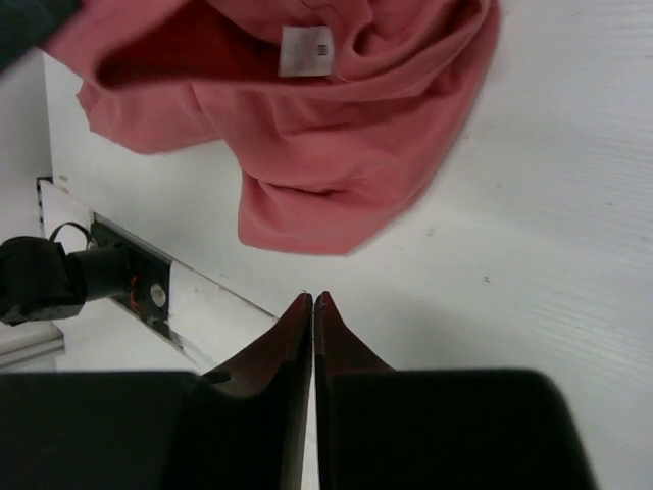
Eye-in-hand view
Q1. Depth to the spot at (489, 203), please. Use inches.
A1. 8.9 in

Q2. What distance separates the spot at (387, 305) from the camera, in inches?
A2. 11.1 in

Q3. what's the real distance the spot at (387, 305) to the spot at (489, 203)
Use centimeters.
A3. 9.8 cm

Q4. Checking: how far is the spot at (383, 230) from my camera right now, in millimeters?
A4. 272 mm

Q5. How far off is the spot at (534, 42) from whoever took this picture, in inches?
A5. 7.8 in

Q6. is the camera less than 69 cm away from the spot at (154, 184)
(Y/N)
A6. Y

